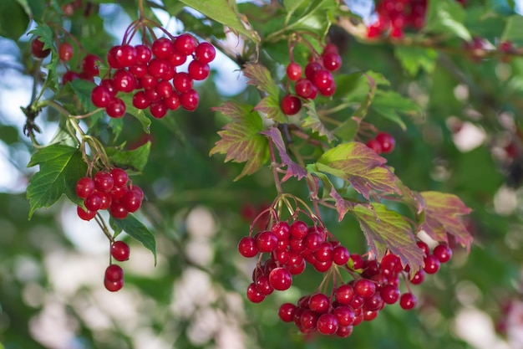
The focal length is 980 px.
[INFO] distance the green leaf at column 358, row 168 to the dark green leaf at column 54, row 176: 6 in
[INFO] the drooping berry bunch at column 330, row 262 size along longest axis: 4 in
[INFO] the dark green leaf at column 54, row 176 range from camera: 18 in
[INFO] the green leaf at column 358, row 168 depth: 18 in
